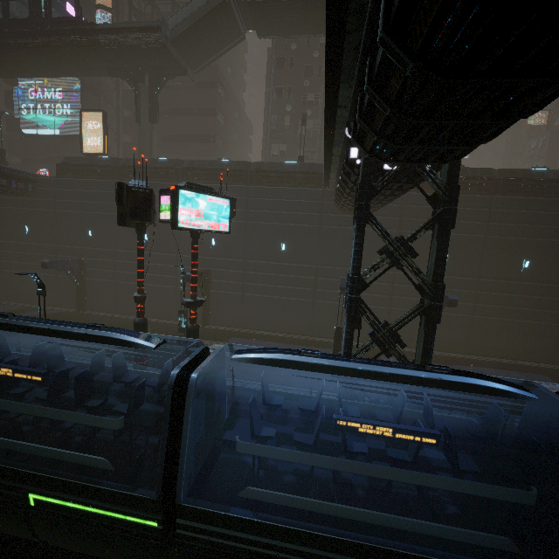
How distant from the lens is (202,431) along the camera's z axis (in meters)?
6.62

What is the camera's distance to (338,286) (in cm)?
2236

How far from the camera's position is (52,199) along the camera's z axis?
2534cm

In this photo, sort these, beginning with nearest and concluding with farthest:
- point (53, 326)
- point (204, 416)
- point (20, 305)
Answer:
point (204, 416), point (53, 326), point (20, 305)

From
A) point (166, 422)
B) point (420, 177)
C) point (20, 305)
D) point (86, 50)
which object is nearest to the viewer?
point (166, 422)

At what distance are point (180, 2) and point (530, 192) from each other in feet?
137

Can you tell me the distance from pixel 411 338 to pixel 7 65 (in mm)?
46078

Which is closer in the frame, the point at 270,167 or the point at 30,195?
the point at 270,167

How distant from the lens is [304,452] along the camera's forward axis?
18.3 feet

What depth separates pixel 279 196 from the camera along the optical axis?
22.2 metres

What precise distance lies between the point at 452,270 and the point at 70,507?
78.3 feet

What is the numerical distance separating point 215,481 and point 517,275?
23905 millimetres

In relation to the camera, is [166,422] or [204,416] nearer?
[166,422]

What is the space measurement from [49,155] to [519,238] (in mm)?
53222

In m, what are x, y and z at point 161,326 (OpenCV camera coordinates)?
(-9.88, 3.90, 23.34)

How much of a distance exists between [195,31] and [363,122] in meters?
25.6

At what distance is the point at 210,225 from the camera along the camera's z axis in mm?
11047

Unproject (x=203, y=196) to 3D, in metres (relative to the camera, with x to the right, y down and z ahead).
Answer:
(-2.90, -3.14, 10.62)

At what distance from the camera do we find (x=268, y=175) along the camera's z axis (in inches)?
899

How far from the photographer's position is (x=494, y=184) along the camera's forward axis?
20.2 m

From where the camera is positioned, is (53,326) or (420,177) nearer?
(53,326)

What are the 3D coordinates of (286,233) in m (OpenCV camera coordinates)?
(0.60, -3.69, 22.48)

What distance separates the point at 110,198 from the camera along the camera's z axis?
24.4 m
